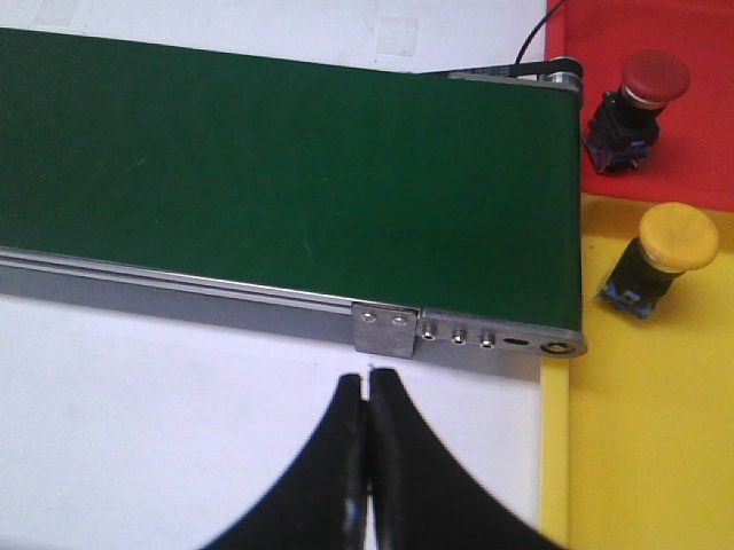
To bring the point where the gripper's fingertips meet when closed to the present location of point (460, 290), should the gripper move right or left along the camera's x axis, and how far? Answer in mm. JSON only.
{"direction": "right", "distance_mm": 45}

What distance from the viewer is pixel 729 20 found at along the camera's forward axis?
1.497 ft

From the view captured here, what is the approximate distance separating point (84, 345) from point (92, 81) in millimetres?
157

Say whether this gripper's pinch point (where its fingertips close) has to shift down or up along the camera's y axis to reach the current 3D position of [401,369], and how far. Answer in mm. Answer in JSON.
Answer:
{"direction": "down", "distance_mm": 31}

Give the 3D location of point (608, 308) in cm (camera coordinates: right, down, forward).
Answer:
(14.9, 2.9, 34.5)

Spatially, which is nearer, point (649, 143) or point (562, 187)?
point (562, 187)

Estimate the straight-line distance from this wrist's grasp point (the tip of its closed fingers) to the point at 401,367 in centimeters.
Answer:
21.7

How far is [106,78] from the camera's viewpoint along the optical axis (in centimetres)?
33.9

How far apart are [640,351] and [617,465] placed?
0.07 meters

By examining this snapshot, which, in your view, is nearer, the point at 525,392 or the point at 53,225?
the point at 53,225

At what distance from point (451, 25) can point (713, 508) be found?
1.231 feet

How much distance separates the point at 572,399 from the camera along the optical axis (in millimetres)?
320

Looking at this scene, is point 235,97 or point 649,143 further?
point 649,143

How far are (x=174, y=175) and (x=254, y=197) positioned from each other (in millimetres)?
46

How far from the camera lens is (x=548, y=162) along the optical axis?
0.31 m

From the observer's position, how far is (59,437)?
316 mm

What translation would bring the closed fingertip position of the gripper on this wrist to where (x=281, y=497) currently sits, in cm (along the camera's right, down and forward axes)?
(-1.3, -0.2, -4.6)

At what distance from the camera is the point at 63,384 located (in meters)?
0.33

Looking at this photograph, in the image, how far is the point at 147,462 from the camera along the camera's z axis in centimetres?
30.9

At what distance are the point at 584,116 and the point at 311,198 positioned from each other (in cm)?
23.3

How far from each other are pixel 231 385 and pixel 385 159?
0.16 metres

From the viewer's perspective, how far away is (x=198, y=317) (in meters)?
0.35

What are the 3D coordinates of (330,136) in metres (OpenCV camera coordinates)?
(-0.018, -0.070, 0.318)

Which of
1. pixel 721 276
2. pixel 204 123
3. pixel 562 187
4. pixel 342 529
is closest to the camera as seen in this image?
pixel 342 529

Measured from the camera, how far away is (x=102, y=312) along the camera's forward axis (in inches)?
13.75

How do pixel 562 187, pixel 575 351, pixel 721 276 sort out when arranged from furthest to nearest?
pixel 721 276
pixel 562 187
pixel 575 351

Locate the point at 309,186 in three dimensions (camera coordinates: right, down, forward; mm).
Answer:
(-29, -41, 303)
